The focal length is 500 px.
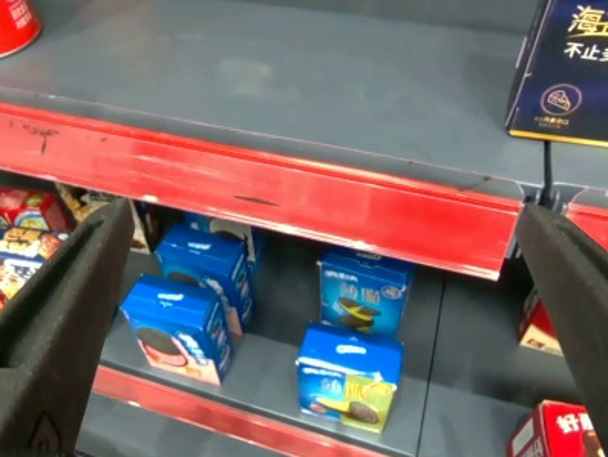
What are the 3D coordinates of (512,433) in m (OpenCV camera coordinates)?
(0.220, 0.217, 0.541)

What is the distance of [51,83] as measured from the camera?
300 mm

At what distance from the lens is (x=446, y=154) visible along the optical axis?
24.5 cm

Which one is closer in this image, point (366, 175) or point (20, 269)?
point (366, 175)

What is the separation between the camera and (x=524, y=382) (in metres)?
0.591

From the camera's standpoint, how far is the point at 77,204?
693 mm

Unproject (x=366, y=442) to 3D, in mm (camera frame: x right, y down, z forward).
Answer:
(66, 230, 545)

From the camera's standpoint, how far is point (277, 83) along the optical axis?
0.957 feet

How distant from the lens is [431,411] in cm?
57.5

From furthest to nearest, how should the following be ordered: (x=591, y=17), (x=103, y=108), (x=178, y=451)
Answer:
(x=178, y=451) → (x=103, y=108) → (x=591, y=17)

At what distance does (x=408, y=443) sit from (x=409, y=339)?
0.125 m

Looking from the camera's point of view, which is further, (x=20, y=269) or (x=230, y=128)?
(x=20, y=269)

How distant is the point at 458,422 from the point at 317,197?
418 millimetres

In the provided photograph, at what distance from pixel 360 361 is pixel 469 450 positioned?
0.600 feet

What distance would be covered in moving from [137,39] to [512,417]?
1.744 ft

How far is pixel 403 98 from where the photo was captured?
276 mm

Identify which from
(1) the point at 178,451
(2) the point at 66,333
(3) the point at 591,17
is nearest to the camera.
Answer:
(2) the point at 66,333

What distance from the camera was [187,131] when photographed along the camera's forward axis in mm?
271

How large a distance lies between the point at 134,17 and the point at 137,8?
13 millimetres

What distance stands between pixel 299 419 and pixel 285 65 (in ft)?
1.309

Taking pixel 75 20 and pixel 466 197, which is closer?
pixel 466 197

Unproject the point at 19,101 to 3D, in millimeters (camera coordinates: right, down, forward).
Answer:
(-168, -74, 294)

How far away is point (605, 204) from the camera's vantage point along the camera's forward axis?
0.728 ft
